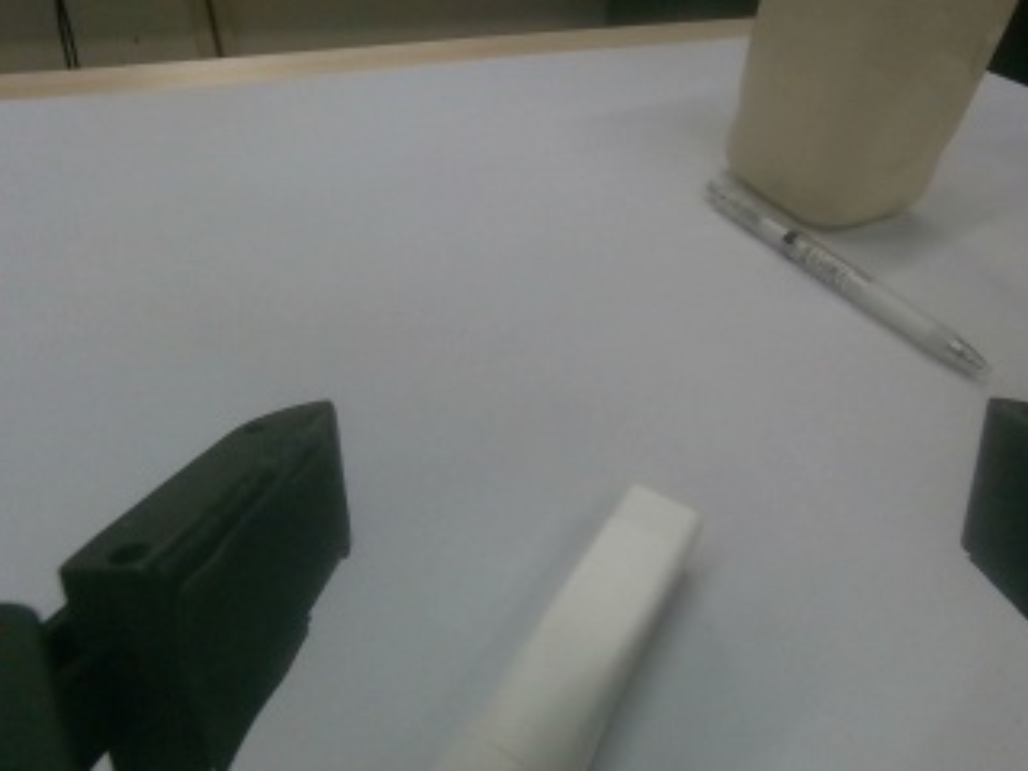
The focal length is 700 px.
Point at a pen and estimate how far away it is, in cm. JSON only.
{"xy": [801, 248], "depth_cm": 29.2}
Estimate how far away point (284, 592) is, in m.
0.07
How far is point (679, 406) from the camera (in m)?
0.22
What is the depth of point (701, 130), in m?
0.39
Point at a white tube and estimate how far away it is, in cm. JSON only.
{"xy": [538, 727], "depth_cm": 12.2}
